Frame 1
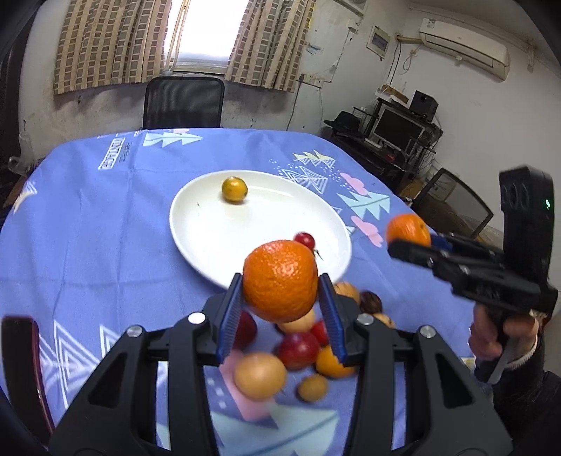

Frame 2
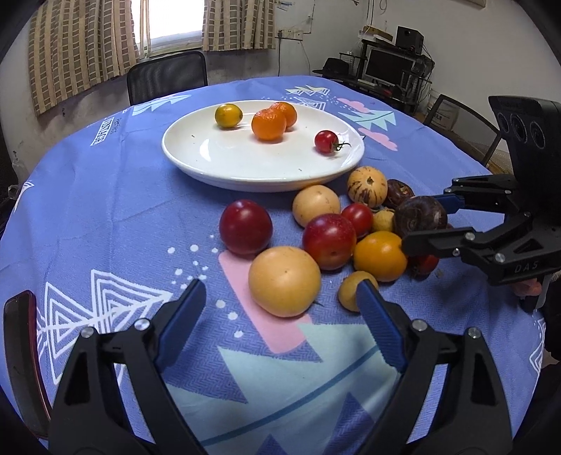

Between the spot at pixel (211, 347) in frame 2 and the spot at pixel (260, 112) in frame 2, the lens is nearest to the spot at pixel (211, 347) in frame 2.
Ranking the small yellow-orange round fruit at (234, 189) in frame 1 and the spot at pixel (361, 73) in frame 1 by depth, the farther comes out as the spot at pixel (361, 73) in frame 1.
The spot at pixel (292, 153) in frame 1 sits 566 millimeters from the camera.
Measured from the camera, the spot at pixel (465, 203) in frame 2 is 132 millimeters away.
